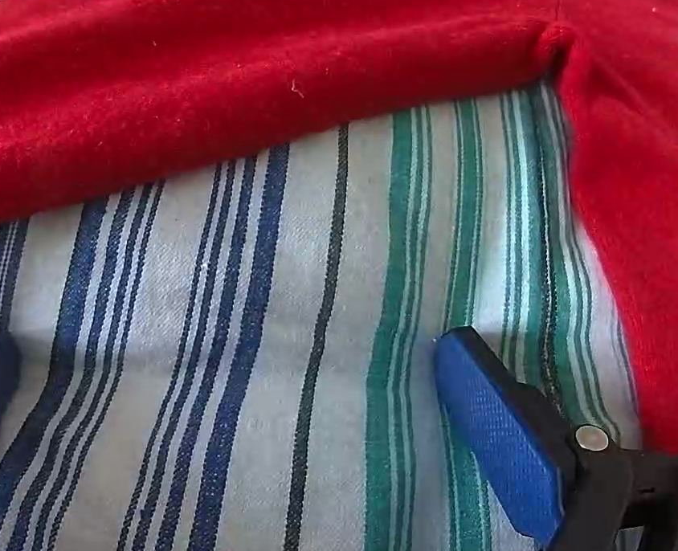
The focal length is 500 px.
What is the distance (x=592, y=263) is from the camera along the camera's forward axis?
113 millimetres

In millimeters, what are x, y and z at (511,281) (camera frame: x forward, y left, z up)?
(111, -40, -2)

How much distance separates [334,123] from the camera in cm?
11.8

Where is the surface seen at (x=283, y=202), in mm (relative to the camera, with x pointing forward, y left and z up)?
(109, 12, 16)

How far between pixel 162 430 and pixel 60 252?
0.045m

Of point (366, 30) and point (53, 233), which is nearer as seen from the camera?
point (53, 233)

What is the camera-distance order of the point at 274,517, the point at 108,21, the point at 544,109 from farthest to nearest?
1. the point at 544,109
2. the point at 108,21
3. the point at 274,517

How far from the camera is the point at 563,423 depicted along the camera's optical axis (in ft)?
0.256

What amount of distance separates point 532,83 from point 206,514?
0.458 feet

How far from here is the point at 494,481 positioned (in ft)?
0.277

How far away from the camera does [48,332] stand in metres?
0.090

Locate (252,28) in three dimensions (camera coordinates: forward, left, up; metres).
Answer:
(0.119, 0.021, 0.065)

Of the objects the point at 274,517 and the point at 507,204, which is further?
the point at 507,204

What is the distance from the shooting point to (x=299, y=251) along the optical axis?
0.343ft

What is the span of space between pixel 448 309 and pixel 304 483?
0.157 feet

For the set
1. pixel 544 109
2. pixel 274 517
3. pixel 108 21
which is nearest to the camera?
pixel 274 517

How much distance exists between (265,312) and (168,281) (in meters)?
0.021

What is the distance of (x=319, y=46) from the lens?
0.385ft

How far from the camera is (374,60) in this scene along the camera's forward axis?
0.384 feet

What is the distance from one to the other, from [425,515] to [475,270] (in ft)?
0.178

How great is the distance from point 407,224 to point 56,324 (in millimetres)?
79

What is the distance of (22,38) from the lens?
3.79 inches

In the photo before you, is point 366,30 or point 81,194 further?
point 366,30
